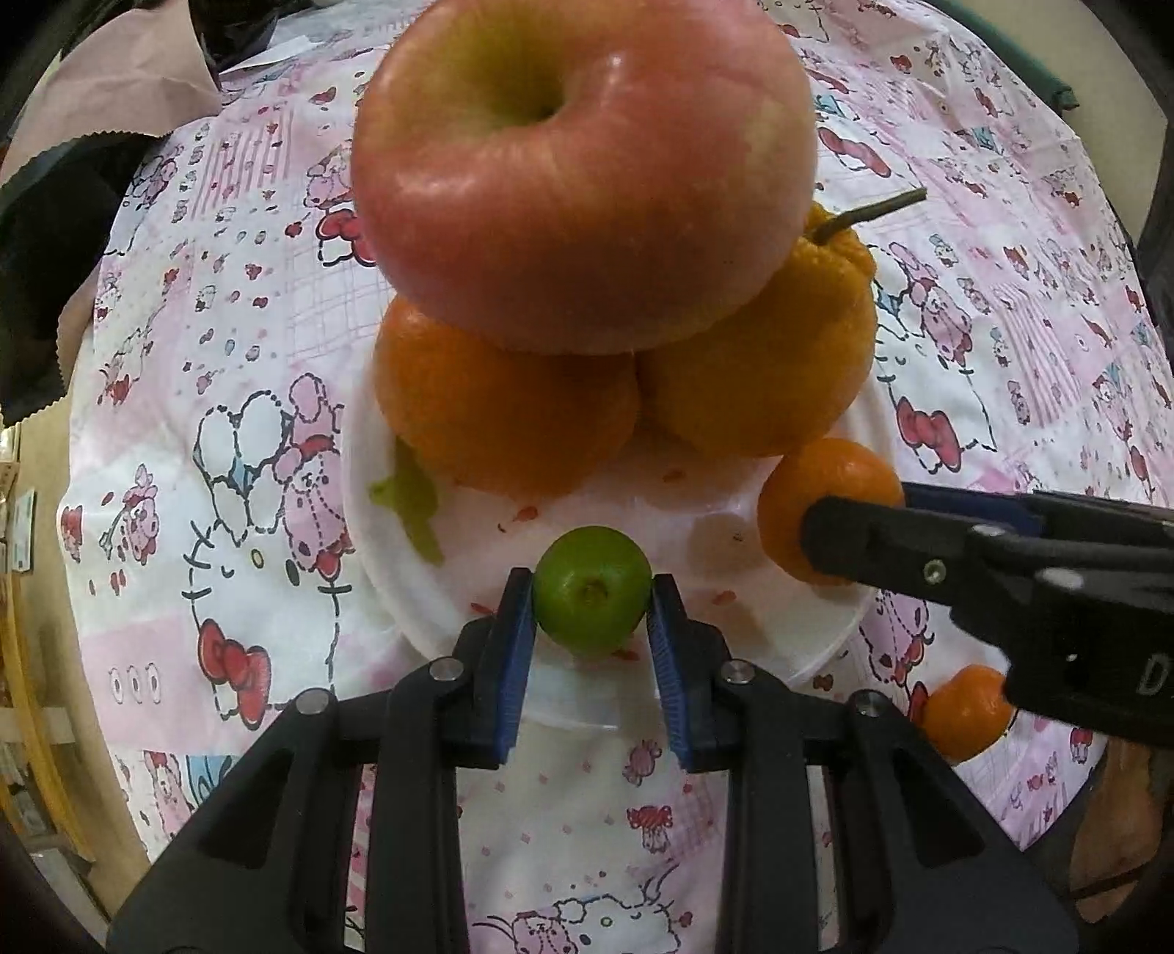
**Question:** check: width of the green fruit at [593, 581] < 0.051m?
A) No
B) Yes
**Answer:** B

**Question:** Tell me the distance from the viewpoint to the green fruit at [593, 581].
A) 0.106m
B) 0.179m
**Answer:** A

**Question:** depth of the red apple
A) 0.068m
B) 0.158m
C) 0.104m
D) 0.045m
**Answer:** D

